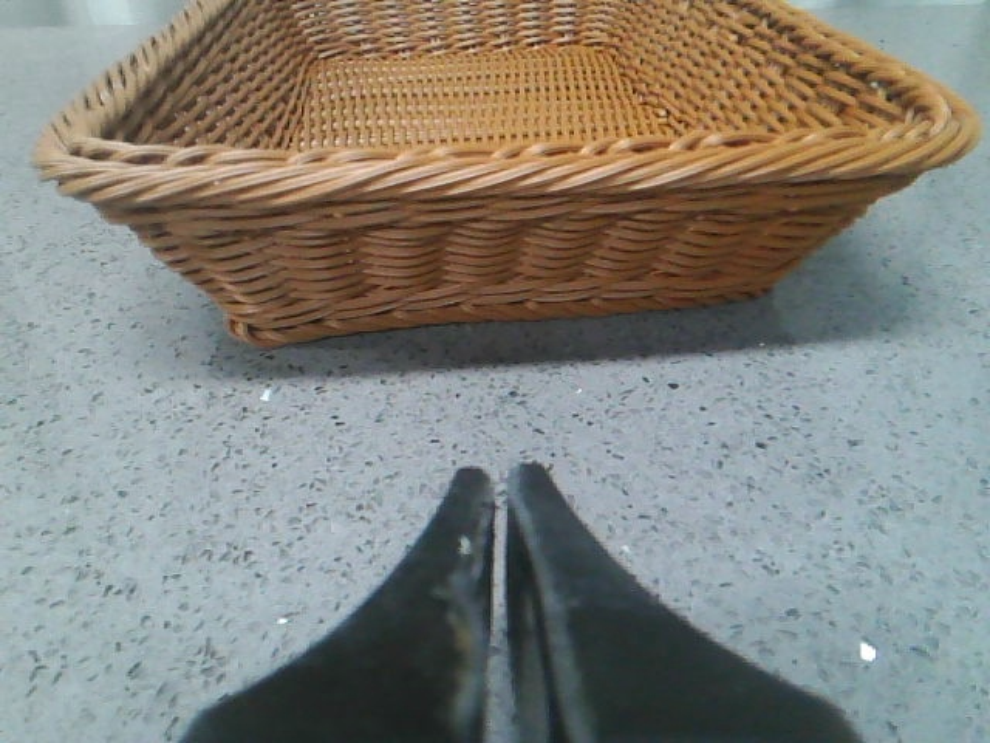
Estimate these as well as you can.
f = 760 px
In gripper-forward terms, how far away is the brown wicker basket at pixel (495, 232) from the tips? 4.0 in
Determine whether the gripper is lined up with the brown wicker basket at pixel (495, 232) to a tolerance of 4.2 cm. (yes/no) yes
